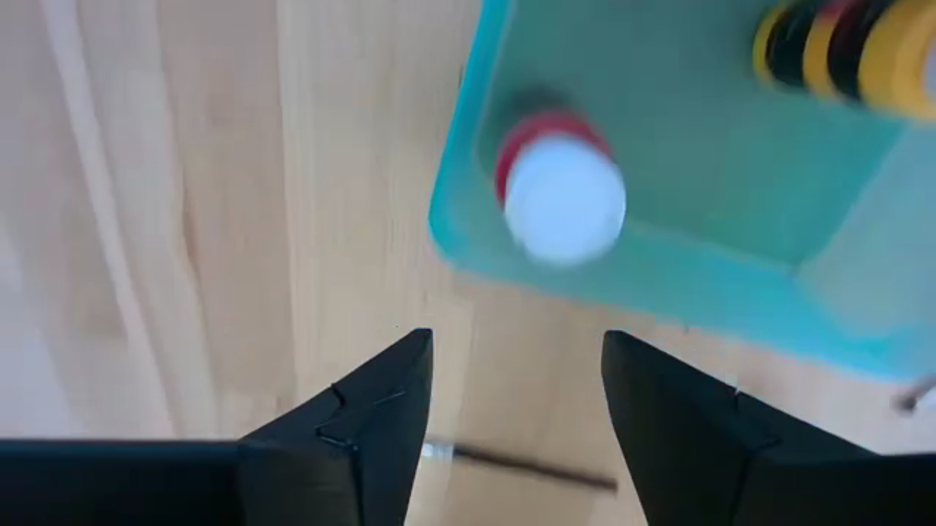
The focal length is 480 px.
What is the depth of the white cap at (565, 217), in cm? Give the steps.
Physical size ≈ 3.1 cm
Edge pixels: (565, 133), (565, 265)
Apparent size = 265 - 133 = 132 px
Depth = focal length · physical size / apparent size = 480 · 3.1 / 132 = 11.3 cm
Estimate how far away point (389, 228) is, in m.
0.22
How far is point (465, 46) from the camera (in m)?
0.18
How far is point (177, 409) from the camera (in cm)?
28.2
